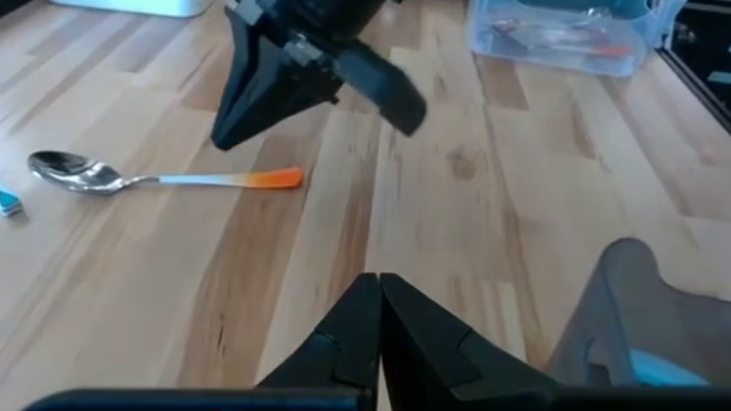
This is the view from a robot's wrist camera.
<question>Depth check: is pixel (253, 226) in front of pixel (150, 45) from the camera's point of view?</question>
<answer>yes</answer>
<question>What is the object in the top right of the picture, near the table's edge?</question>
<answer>It is a clear plastic container with some things inside it.</answer>
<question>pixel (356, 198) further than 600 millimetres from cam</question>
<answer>no</answer>
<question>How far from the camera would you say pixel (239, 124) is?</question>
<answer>274 millimetres</answer>
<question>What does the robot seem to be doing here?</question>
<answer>It seems to be picking up or sorting cutlery on a wooden table.</answer>
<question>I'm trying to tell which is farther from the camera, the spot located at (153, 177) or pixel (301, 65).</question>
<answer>the spot located at (153, 177)</answer>
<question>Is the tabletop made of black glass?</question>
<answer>No, the tabletop has a light brown wood-plank look.</answer>
